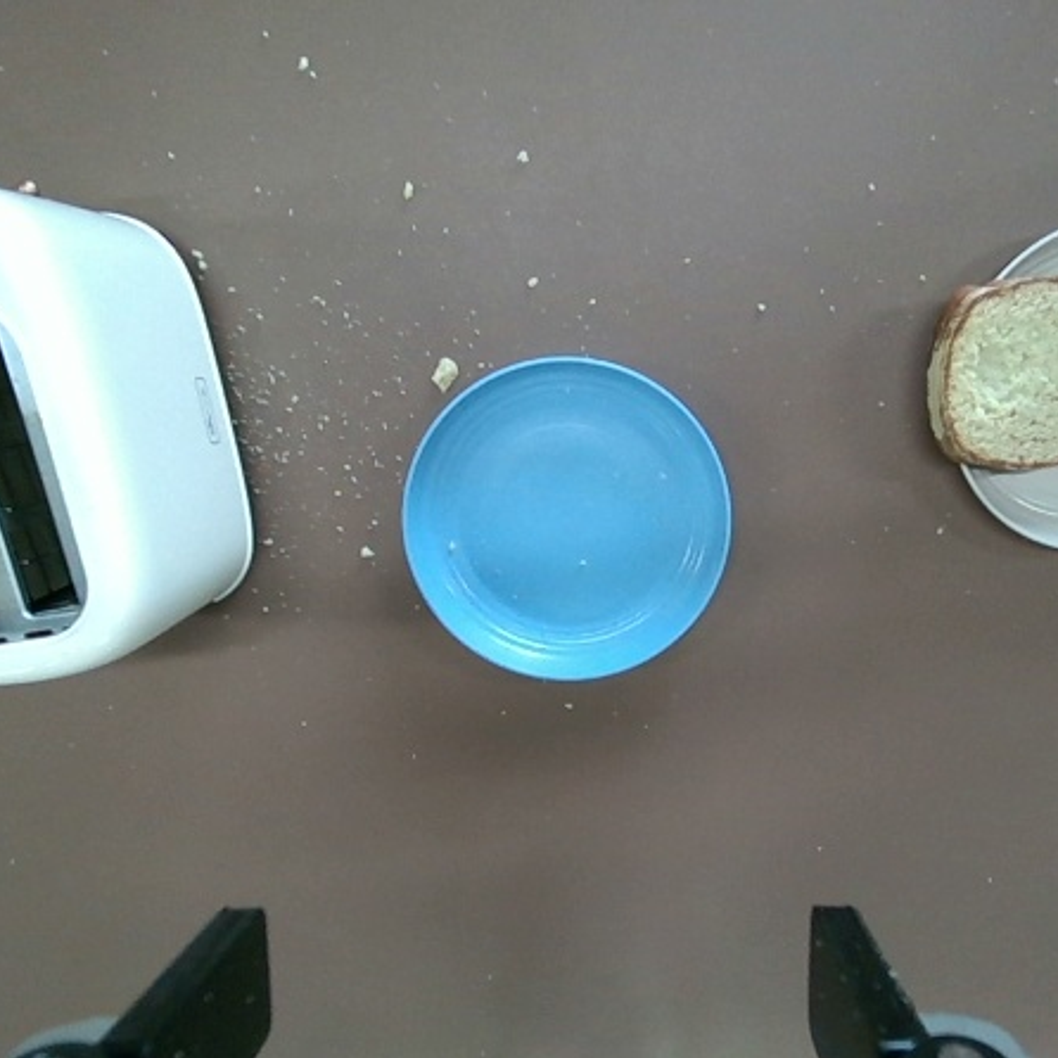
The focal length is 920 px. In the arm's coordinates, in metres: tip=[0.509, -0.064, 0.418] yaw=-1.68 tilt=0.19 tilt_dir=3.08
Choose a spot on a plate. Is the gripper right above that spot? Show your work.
Plate: pixel (563, 492)
Where the gripper would land: (577, 495)
Gap right in the picture ≈ -0.008 m
Gap up in the picture ≈ 0.002 m
Picture right, in the arm's axes = (cos(yaw), sin(yaw)) = (cos(-1.68), sin(-1.68)) = (-0.109, -0.994)
Picture up, in the arm's axes = (-sin(yaw), cos(yaw)) = (0.994, -0.109)
Move = gap right · picture right + gap up · picture up = -0.008 · (-0.109, -0.994) + 0.002 · (0.994, -0.109) = (0.003, 0.008) m
Goal = tip + move = (0.509, -0.064) + (0.003, 0.008) = (0.512, -0.056) m
Length of the move = √(0.003² + 0.008²) = 0.009 m
Lined up (within 0.02 m)? 0.009 < 0.02, so yes
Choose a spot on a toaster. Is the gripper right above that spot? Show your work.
Toaster: pixel (41, 321)
Where the gripper would land: (577, 495)
Gap right in the picture ≈ -0.224 m
Gap up in the picture ≈ 0.109 m
Picture right, in the arm's axes = (cos(yaw), sin(yaw)) = (cos(-1.68), sin(-1.68)) = (-0.109, -0.994)
Picture up, in the arm's axes = (-sin(yaw), cos(yaw)) = (0.994, -0.109)
Move = gap right · picture right + gap up · picture up = -0.224 · (-0.109, -0.994) + 0.109 · (0.994, -0.109) = (0.133, 0.211) m
Goal = tip + move = (0.509, -0.064) + (0.133, 0.211) = (0.642, 0.147) m
Length of the move = √(0.133² + 0.211²) = 0.249 m
Lined up (within 0.02 m)? 0.249 ≥ 0.02, so no
